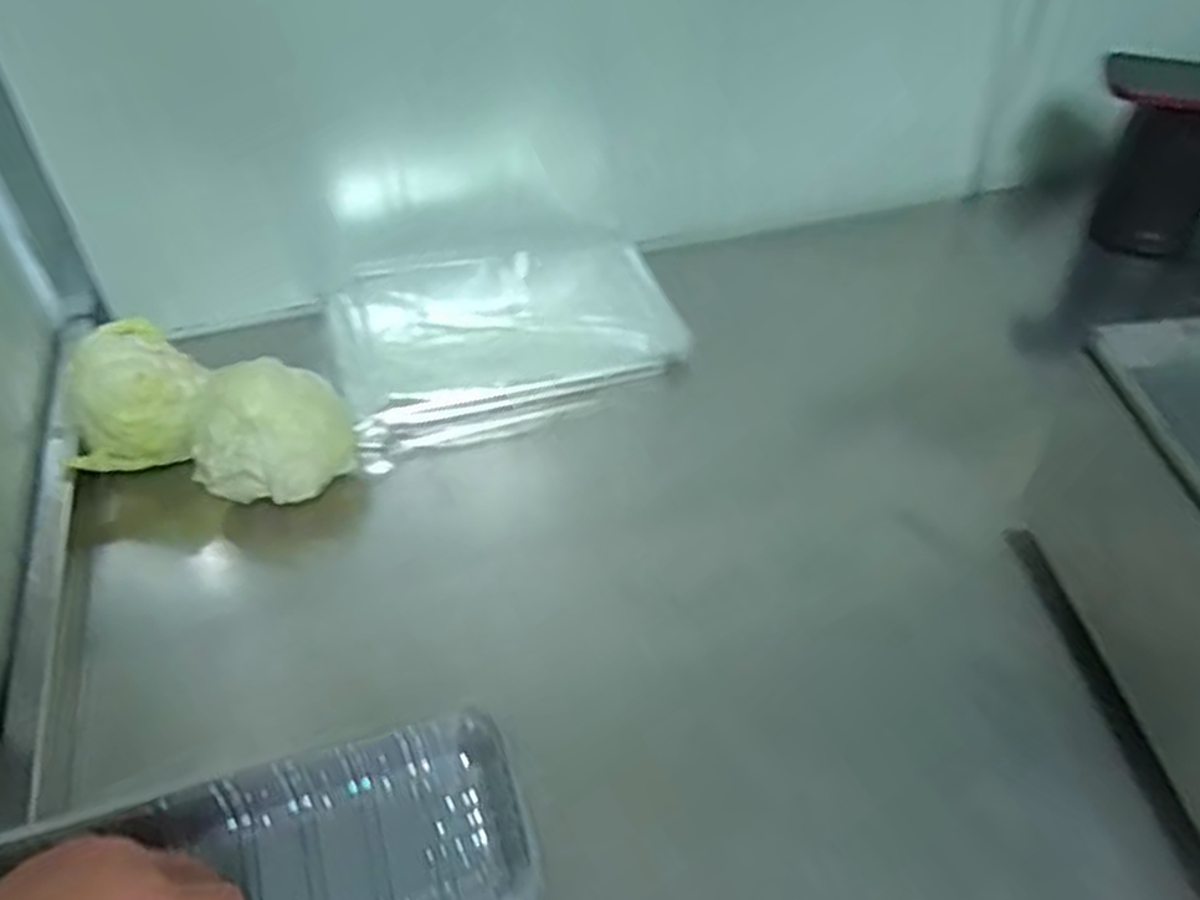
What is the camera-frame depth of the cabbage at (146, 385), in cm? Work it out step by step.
Edge pixels: (137, 317), (137, 470)
Actual size parallel to the image plane ~ 10.8 cm
Apparent size = 470 - 317 = 153 px
Focal length ~ 970 px
Depth = focal length * actual size / apparent size = 970 * 10.8 / 153 = 68.5 cm
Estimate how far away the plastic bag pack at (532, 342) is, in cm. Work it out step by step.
Edge pixels: (340, 383), (663, 290)
Actual size parallel to the image plane ~ 28.7 cm
Apparent size = sqrt((663 - 340)**2 + (383 - 290)**2) = 336 px
Depth = focal length * actual size / apparent size = 970 * 28.7 / 336 = 82.9 cm
